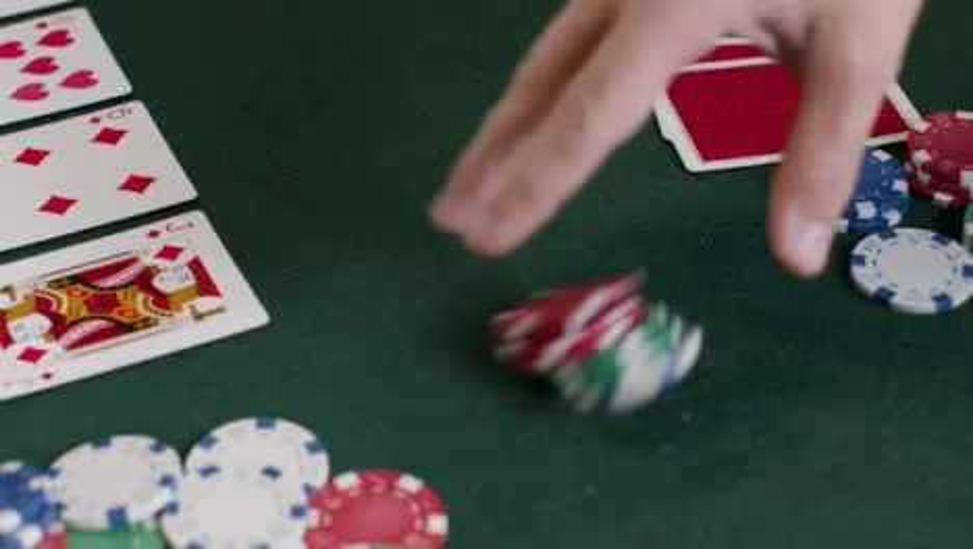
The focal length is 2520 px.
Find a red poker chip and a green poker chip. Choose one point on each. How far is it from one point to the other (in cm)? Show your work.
Red poker chip: at (562, 308), depth ≈ 68.0 cm
Green poker chip: at (633, 367), depth ≈ 67.3 cm
Gap in the image plane ≈ 2.4 cm
Depth gap = 68.0 - 67.3 = 0.7 cm
Distance = √(gap in the image plane² + depth gap²) = √(2.4² + 0.7²) = 2.5 cm
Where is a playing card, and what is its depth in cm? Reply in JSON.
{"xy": [749, 115], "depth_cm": 79.3}
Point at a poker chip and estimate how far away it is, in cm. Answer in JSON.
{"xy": [265, 452], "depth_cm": 67.6}
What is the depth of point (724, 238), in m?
0.749
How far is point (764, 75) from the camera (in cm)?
80.9
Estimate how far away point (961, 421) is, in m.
0.691
